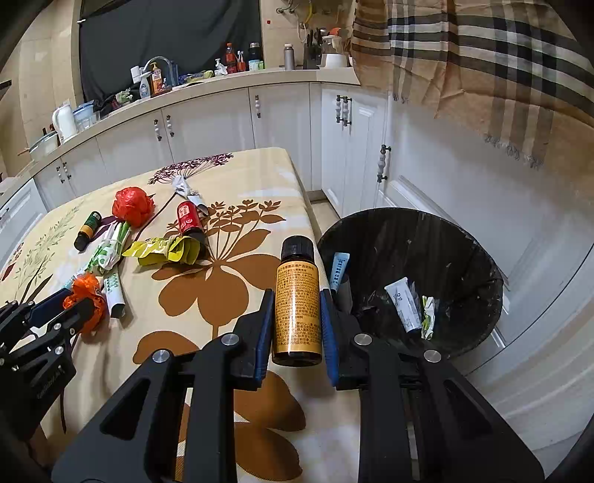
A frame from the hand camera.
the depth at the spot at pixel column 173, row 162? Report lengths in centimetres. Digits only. 101.6
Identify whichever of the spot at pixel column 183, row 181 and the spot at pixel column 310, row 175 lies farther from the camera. spot at pixel column 310, row 175
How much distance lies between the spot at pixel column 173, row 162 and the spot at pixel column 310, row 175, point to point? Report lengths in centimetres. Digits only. 76.2
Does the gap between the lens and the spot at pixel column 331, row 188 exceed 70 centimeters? Yep
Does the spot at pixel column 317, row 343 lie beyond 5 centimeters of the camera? Yep
